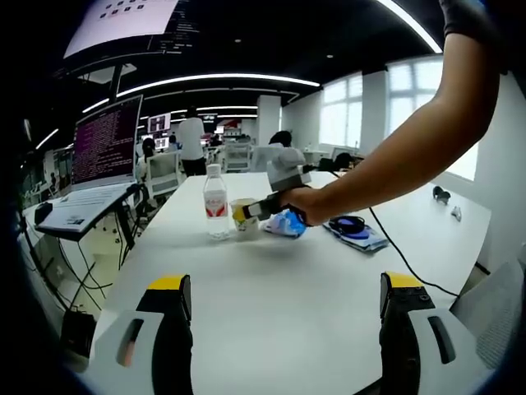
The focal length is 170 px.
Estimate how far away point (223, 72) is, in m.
3.267
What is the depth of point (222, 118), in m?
5.376
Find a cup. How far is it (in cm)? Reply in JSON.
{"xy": [247, 226], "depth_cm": 40.8}
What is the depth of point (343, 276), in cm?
29.8
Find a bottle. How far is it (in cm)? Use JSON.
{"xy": [214, 191], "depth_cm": 35.8}
